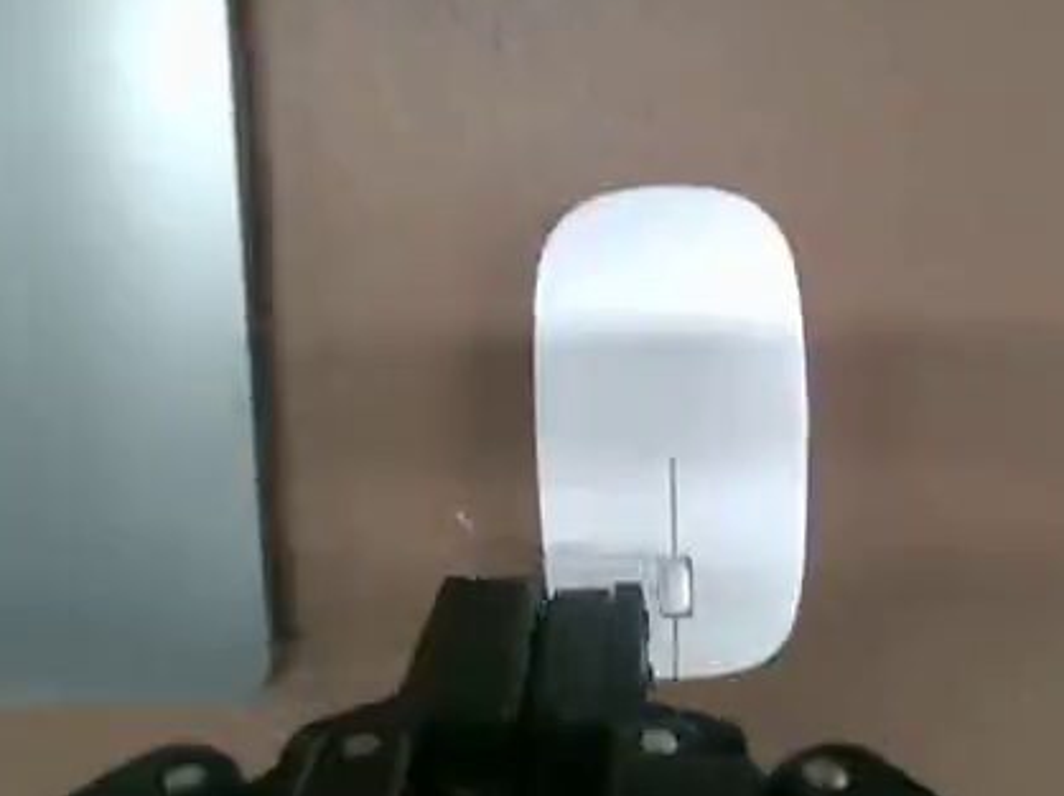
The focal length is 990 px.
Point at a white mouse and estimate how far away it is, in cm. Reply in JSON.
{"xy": [673, 372], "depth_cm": 21.3}
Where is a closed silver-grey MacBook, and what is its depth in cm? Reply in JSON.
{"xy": [16, 214], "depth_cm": 21.6}
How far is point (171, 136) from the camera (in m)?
0.215
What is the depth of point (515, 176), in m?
0.222
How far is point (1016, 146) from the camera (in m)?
0.220
